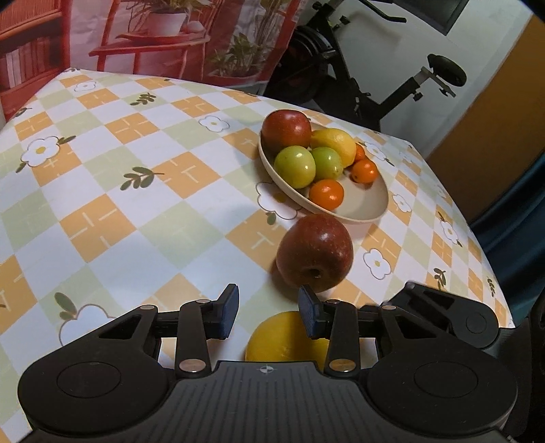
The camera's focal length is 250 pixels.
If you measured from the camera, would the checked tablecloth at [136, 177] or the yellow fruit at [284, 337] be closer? The yellow fruit sits closer.
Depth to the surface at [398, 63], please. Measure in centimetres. Depth: 107.2 cm.
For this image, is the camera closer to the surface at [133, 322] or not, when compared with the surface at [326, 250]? Yes
